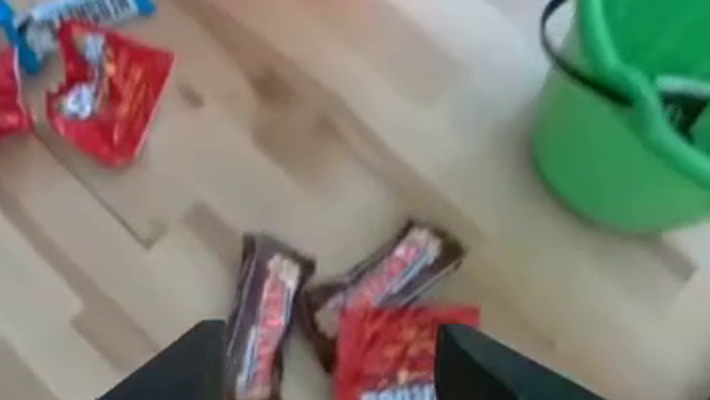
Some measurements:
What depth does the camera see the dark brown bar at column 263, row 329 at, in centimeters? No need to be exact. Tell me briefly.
33 cm, roughly.

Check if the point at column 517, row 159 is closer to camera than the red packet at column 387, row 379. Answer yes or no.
no

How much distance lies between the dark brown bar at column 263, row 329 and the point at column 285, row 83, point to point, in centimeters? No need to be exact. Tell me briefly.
Straight line: 16 cm.

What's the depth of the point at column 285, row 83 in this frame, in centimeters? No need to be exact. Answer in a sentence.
It's 40 cm away.

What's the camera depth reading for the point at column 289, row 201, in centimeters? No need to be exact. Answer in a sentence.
I'd estimate 38 cm.

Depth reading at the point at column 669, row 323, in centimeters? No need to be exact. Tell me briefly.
Maybe 38 cm.

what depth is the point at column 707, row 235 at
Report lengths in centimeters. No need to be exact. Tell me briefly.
Roughly 41 cm.

